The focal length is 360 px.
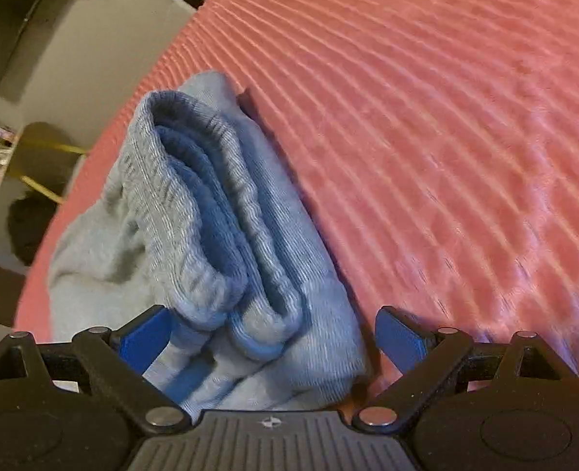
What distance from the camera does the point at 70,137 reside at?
1804 mm

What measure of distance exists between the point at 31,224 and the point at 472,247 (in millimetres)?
2234

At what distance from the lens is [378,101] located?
192mm

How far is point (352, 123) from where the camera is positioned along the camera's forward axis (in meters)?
0.200

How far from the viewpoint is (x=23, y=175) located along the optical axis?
148.3cm

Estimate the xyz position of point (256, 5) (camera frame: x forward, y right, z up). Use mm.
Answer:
(357, -35, 265)

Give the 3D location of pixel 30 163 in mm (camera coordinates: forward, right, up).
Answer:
(1762, -1567, 430)

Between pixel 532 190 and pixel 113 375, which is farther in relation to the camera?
pixel 532 190

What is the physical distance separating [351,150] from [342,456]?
0.168 m

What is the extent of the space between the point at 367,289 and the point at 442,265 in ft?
0.119

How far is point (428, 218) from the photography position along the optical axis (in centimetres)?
15.1

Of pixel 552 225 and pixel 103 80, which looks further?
pixel 103 80

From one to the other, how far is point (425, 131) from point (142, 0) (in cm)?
185.9

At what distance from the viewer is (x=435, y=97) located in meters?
0.167

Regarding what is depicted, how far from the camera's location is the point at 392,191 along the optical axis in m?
0.169

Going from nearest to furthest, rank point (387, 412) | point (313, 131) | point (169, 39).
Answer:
point (387, 412) → point (313, 131) → point (169, 39)

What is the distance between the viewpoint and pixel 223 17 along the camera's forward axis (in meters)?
0.407

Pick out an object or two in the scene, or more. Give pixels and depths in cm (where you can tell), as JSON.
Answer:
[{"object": "pants", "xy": [208, 211]}, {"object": "bed cover", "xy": [461, 90], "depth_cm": 15.7}]
